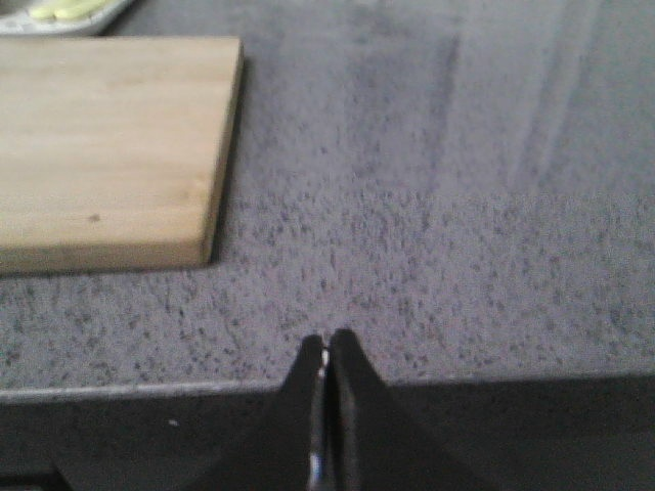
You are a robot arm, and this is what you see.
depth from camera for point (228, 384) About 6.0 inches.
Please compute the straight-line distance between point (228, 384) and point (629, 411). About 5.0 inches.
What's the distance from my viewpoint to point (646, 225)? About 8.6 inches.
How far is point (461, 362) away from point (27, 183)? About 7.3 inches.
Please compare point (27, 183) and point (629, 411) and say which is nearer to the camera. Point (629, 411).
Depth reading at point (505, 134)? About 11.3 inches.
